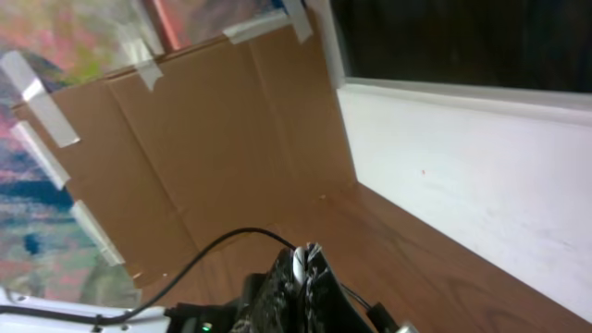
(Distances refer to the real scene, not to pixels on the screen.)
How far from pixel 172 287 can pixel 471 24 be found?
39.42 inches

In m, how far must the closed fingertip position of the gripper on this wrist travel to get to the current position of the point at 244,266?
0.856

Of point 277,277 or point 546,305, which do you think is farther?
point 546,305

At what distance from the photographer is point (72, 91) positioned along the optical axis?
2.371ft

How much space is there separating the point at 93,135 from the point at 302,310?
0.879 m

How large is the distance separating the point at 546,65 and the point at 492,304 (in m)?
0.437

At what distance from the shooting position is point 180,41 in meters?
0.763

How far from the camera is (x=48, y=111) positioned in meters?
0.724

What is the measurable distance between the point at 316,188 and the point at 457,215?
47.4 cm

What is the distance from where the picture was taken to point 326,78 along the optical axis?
0.916 metres

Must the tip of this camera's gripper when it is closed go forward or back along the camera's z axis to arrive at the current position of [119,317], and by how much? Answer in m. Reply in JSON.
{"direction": "forward", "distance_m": 0.189}

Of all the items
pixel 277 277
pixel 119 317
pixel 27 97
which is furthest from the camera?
pixel 27 97

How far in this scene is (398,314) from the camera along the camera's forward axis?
61.4cm

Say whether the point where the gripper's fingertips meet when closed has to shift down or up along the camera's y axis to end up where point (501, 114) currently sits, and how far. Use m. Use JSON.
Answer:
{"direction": "up", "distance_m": 0.117}

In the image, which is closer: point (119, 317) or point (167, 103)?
point (119, 317)

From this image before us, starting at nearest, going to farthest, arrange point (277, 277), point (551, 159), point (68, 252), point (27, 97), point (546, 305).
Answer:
point (277, 277)
point (551, 159)
point (546, 305)
point (27, 97)
point (68, 252)

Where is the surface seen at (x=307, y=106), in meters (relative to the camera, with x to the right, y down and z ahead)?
(0.044, -0.181, 0.931)

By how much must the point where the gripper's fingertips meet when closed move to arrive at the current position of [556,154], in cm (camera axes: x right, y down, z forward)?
(38.5, -5.0, 34.0)

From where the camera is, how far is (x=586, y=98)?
0.384m

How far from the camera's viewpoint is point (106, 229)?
0.861 metres

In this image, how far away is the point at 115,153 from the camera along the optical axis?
796 millimetres

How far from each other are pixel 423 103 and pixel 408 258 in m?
0.373

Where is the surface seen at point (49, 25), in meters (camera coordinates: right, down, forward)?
(-0.558, -0.320, 0.680)

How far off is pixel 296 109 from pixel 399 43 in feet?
1.138

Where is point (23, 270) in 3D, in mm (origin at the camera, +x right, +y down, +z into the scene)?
(-767, 300, 846)

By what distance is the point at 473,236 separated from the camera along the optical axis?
67.1 centimetres

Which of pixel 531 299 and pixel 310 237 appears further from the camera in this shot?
pixel 310 237
